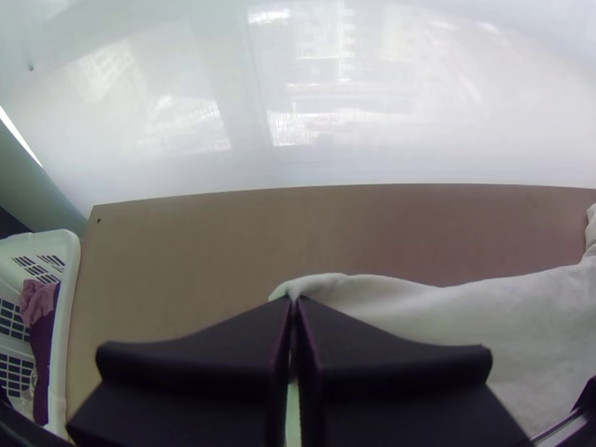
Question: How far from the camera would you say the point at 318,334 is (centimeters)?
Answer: 6.3 cm.

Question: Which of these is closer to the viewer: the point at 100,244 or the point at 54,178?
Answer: The point at 100,244.

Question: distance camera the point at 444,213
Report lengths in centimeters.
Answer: 28.6 cm.

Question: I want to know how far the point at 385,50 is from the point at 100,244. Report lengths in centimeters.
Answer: 47.8 cm.

